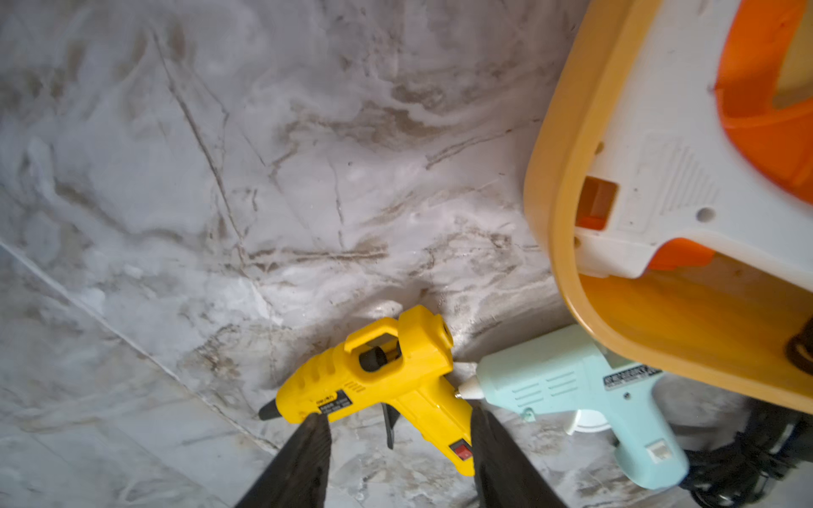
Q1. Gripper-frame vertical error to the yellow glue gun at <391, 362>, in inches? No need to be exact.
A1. down: 1 inch

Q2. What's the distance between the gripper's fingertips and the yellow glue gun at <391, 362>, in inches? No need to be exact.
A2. 2 inches

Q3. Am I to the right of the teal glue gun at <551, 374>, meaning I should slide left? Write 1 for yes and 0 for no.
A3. 0

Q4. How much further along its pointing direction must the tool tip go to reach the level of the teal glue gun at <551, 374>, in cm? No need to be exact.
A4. 4 centimetres

